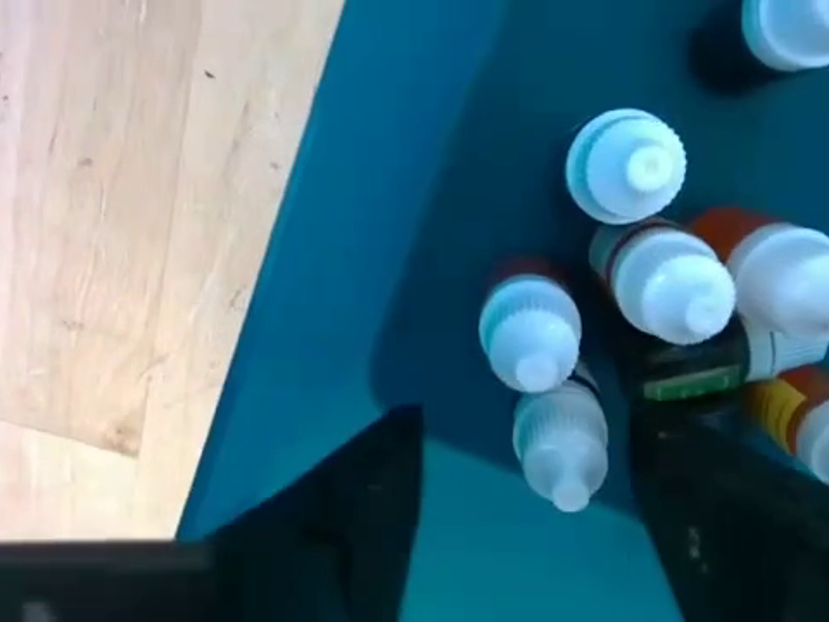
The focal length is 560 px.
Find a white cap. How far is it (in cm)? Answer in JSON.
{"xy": [560, 444], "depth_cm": 9.4}
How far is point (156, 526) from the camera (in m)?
0.163
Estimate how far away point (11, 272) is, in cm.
14.3
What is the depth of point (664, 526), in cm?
8.9
